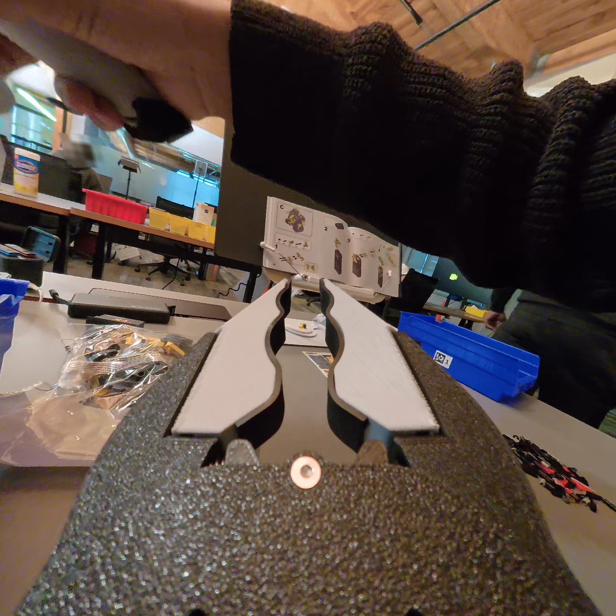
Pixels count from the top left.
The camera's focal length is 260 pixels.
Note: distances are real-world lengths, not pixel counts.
| range the point at x=506, y=168 to the point at x=22, y=559 | 33.9cm. |
| 3D dist the point at x=21, y=265 to the point at x=402, y=333 | 56.7cm. |
| camera-to-point at x=22, y=559 distance | 12.9cm. |
| distance camera to the point at x=133, y=244 | 149.9cm. |
| the point at x=301, y=423 depth (from camera) | 29.5cm. |
| measured depth of the point at x=21, y=265 | 39.7cm. |
| the point at x=267, y=303 camera distance | 11.0cm. |
| the point at x=506, y=168 distance from lens | 15.8cm. |
